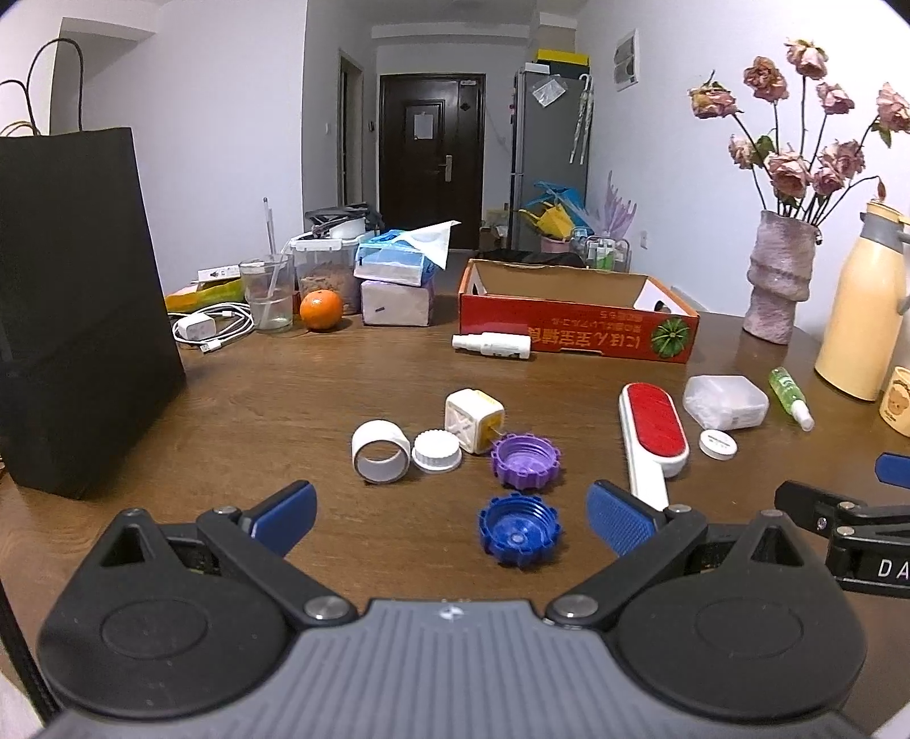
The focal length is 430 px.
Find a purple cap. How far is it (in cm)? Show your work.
Position in the image: (525, 461)
Endpoints: (491, 462), (560, 462)
Size in the image = 560 - 491 = 69 px
Real size ≈ 5.4 cm
Depth = focal length × real size / size in the image = 430 × 5.4 / 69 = 33.7 cm
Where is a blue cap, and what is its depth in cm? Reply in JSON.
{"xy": [518, 529], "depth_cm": 27.4}
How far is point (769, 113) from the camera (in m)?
0.79
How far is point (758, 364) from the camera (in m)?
0.55
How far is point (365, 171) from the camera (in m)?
3.99
